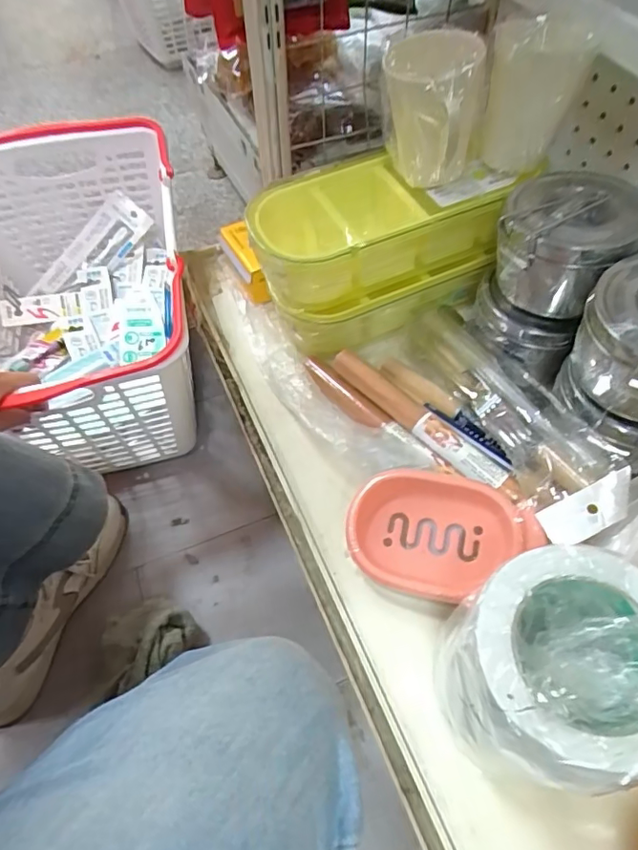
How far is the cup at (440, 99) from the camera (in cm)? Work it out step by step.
Endpoints: (435, 29), (433, 188)
Physical size ≈ 13.9 cm
Apparent size = √((435 - 433)² + (188 - 29)²) = 159 px
Focal length ≈ 540 px
Depth = focal length × physical size / apparent size = 540 × 13.9 / 159 = 47.2 cm
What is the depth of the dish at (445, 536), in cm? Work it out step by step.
Endpoints: (361, 490), (544, 545)
Physical size ≈ 16.3 cm
Apparent size = √((544 - 361)² + (545 - 490)²) = 191 px
Depth = focal length × physical size / apparent size = 540 × 16.3 / 191 = 46.1 cm
